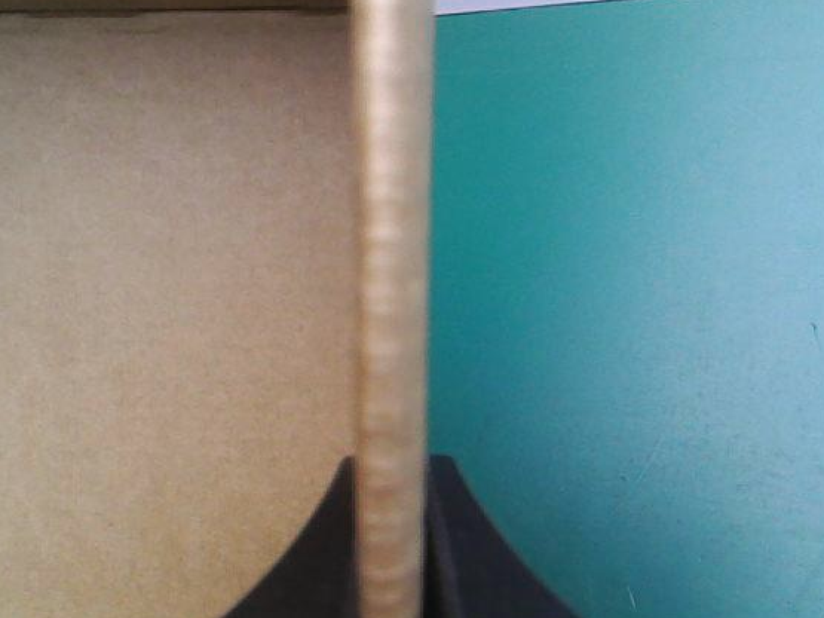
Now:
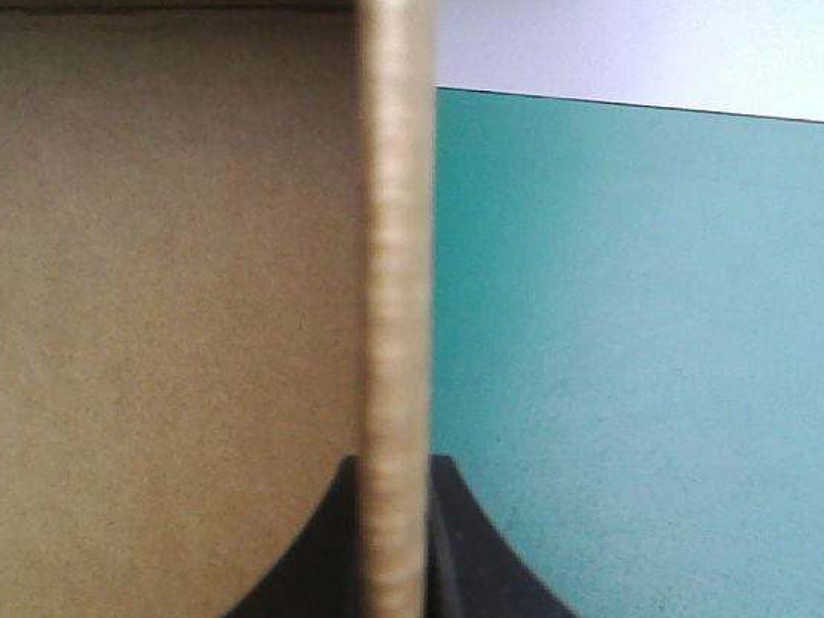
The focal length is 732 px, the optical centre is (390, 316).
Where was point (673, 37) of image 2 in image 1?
out of view
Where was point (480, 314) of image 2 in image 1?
[454, 230]
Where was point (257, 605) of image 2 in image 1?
on the gripper
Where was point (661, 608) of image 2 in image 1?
[611, 476]
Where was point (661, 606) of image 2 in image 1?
[611, 475]
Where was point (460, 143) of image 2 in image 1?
[436, 69]
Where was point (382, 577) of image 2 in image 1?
moved
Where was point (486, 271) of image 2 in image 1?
[459, 189]
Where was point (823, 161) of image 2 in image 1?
[784, 26]
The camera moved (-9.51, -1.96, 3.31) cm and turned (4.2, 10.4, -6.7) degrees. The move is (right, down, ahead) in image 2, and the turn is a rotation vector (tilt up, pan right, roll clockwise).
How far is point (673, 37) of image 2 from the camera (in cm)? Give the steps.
Same point in image 1: out of view, so can't triangulate
Depth by eye ≈ 51.3 cm
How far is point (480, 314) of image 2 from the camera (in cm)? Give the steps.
Same point in image 1: (454, 230)
Lens distortion: small
With the camera's turn undone = (454, 230) rotated by (-4.2, -10.4, 6.7) degrees = (327, 284)
Disparity in x = 327 - 480 = -153 px
Pixels from centre = 327 - 390 = -63 px
Depth = (focal length * move right - pixels from centre * move ahead) / disparity = (732 * (-9.51) - (-63) * 3.31) / (-153) = (-6961.32 - (-208.53)) / (-153) = -6752.79 / (-153) = 44.1 cm
